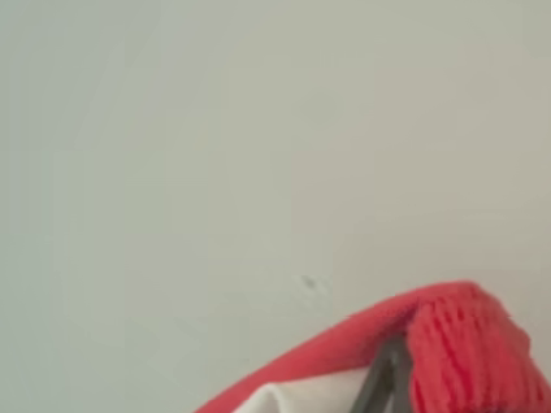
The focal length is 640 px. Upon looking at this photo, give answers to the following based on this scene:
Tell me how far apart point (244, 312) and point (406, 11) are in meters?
0.198

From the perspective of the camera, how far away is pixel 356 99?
0.303m

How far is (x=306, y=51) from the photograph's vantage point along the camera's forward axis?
12.03 inches

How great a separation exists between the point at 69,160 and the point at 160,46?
0.091 meters

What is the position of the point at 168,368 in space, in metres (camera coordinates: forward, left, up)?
(0.437, 0.068, -0.106)

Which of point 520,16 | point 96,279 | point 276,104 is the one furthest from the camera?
point 96,279

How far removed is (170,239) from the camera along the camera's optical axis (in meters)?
0.387

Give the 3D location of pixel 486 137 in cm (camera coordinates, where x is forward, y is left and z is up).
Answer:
(28.2, -9.4, 3.3)

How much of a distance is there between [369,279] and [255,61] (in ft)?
0.401

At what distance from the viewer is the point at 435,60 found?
0.279 meters

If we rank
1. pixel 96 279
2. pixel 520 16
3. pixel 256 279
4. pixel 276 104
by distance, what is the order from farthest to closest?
pixel 96 279 → pixel 256 279 → pixel 276 104 → pixel 520 16

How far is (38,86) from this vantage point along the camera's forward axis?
15.15 inches

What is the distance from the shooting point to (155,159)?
1.204ft

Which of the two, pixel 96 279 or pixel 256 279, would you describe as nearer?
pixel 256 279

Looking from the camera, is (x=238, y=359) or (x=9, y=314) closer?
(x=238, y=359)

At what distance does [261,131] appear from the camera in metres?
0.332

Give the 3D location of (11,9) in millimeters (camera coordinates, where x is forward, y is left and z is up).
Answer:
(389, 132, 100)

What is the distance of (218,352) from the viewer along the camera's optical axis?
413 millimetres

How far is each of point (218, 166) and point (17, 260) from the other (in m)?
0.166

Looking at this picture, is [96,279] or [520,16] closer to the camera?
[520,16]

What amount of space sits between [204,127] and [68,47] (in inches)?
3.24

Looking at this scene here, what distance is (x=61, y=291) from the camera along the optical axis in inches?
17.41
